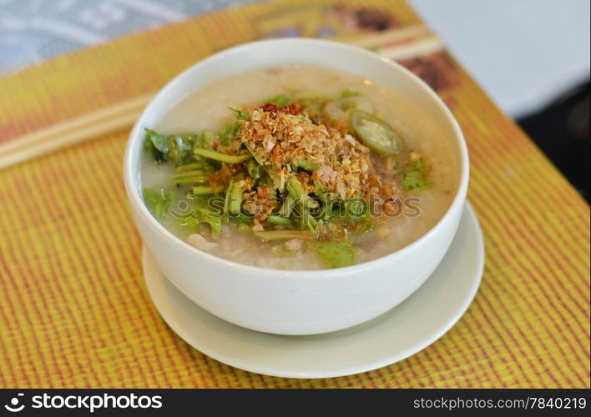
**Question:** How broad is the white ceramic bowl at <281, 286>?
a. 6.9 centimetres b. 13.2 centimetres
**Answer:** b

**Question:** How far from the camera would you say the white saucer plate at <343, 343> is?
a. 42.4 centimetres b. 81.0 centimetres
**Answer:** a

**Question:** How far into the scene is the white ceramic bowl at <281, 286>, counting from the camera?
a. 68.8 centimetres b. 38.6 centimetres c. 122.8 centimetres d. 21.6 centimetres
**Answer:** b

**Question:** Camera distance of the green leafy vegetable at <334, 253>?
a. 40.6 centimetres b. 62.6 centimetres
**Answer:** a

